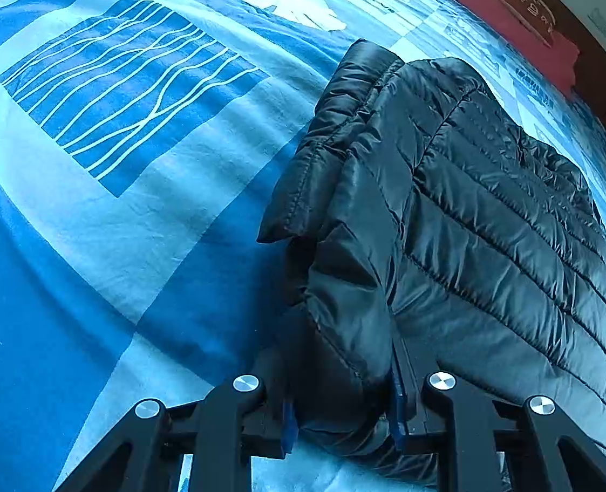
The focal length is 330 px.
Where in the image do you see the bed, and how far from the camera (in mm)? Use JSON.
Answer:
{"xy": [88, 221], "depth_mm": 125}

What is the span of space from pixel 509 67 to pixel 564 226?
763mm

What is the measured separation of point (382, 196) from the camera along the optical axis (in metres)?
0.13

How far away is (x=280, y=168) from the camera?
0.18 meters

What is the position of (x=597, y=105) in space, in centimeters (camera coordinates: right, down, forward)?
(159.8, -78.6, 115.2)

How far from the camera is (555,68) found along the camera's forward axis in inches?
37.87

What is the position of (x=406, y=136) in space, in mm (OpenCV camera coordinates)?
(53, -58, 161)

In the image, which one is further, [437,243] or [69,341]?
[437,243]

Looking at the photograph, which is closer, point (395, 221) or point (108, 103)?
point (395, 221)

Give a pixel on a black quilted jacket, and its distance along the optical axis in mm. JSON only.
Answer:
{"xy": [492, 221], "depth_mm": 160}

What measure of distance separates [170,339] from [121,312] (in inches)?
0.90

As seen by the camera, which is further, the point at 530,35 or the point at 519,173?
the point at 530,35

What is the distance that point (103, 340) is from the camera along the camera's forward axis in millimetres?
108

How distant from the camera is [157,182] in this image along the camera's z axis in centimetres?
14.8

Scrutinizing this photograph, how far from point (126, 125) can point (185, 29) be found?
0.387ft

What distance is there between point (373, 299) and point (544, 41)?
5.209 feet

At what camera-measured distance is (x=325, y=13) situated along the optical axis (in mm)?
312

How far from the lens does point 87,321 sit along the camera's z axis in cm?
10.8

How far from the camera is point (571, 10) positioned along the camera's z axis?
3.122ft
